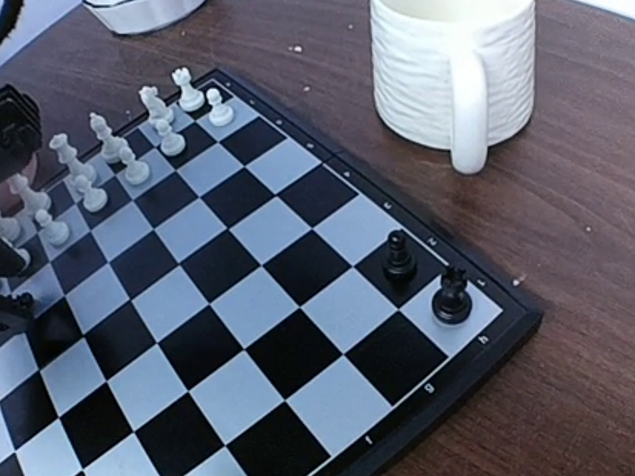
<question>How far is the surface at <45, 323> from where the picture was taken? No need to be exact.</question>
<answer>Maybe 26 cm.</answer>
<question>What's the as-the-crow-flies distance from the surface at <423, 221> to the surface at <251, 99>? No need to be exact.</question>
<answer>Estimated: 15 cm.</answer>
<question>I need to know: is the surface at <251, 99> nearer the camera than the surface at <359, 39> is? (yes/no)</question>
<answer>yes</answer>
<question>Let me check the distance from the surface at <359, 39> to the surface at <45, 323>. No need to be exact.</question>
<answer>Straight line: 30 cm.</answer>
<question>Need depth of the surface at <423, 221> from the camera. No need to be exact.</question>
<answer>I'd estimate 25 cm.</answer>
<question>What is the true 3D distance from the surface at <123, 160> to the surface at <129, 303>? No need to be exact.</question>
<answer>About 9 cm apart.</answer>
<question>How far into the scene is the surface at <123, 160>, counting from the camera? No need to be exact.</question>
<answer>Depth: 29 cm.</answer>
